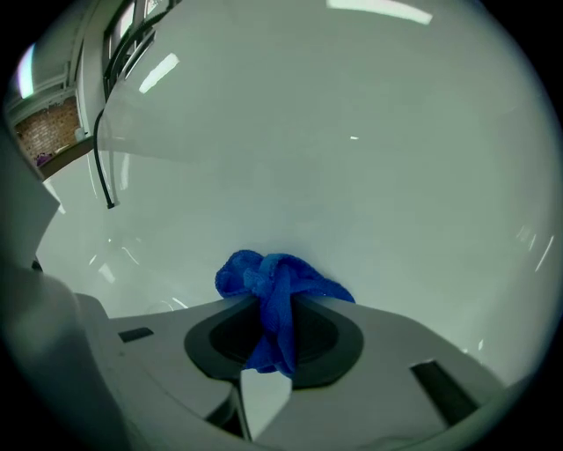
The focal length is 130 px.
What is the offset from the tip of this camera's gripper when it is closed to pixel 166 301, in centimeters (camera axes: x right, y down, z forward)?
(-22.5, 10.4, 9.3)

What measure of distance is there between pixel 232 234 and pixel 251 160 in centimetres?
6.3

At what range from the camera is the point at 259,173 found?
8.3 centimetres

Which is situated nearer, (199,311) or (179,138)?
(199,311)

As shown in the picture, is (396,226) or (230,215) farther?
(230,215)

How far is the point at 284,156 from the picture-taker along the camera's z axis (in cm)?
7.6

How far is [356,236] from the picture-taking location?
8.1 centimetres

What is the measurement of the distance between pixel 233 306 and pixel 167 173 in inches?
5.41

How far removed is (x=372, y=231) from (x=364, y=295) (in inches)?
2.46

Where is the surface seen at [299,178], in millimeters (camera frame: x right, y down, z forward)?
(12, -29, 78)

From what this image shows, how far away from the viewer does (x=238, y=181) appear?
0.291ft

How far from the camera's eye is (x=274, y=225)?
3.81 inches

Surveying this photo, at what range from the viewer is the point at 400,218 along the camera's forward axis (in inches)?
2.70

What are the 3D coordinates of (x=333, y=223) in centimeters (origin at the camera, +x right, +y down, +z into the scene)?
(3.5, -0.1, 8.3)

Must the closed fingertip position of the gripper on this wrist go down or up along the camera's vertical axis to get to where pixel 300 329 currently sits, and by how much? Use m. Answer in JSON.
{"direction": "down", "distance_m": 0.021}

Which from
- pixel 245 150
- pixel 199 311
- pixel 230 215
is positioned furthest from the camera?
pixel 230 215

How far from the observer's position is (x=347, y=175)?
0.232ft

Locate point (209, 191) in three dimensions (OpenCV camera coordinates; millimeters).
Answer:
(-58, -28, 100)

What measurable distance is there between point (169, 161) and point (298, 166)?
0.12m

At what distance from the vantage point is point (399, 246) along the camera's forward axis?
0.07 meters

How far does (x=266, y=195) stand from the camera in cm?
8.8

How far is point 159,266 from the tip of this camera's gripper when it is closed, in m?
0.21

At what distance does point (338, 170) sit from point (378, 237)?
0.05 meters

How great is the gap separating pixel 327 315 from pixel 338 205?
2.56 inches

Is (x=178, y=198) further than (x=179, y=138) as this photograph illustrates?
Yes

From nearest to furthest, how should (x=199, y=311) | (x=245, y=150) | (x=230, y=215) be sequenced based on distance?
(x=199, y=311) < (x=245, y=150) < (x=230, y=215)

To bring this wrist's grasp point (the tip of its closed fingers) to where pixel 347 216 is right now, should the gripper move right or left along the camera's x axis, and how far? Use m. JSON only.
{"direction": "right", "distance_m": 0.049}
